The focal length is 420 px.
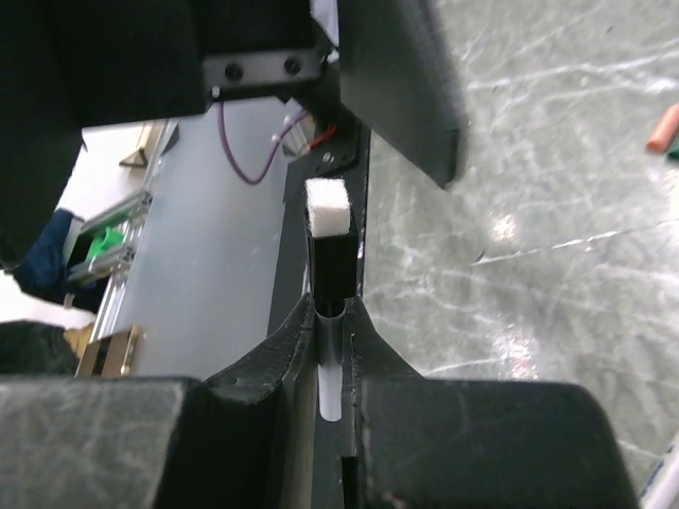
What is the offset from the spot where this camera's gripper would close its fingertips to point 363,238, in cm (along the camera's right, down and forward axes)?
(2.2, -3.3, 27.8)

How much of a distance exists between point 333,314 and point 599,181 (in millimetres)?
278

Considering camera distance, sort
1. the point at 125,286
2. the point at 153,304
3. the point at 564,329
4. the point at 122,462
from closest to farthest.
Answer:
the point at 122,462 < the point at 564,329 < the point at 153,304 < the point at 125,286

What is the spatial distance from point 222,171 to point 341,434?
0.670 m

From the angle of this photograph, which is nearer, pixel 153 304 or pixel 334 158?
pixel 334 158

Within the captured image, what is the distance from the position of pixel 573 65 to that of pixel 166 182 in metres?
0.698

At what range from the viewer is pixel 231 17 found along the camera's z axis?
0.137m

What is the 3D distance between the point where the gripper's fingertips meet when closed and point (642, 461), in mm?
211

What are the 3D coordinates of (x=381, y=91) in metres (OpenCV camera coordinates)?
(0.009, -0.041, 0.106)

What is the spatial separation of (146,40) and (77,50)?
1.9cm

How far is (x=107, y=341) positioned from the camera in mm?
649

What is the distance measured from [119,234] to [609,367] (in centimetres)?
84.4

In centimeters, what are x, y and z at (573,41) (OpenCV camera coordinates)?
(20.2, -18.8, 36.8)

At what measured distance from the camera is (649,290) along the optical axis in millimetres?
259

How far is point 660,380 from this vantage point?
239 millimetres

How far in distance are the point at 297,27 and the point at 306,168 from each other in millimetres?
380

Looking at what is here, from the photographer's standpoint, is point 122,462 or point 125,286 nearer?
point 122,462

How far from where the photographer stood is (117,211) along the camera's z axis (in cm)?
84.1

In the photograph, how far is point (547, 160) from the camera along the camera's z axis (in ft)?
1.106

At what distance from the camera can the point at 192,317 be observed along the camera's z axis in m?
0.553

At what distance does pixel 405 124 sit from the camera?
0.318ft

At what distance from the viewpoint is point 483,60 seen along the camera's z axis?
42.6cm

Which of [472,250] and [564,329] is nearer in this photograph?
[564,329]

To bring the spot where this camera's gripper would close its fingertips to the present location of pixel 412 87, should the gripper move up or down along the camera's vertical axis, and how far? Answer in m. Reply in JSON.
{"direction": "up", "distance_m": 0.054}

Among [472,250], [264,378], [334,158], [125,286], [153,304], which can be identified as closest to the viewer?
[264,378]

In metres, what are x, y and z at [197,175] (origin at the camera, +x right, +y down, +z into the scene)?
(-0.260, -0.134, 0.724)

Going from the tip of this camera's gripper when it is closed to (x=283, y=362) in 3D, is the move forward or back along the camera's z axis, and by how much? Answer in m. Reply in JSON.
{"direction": "back", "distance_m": 0.064}
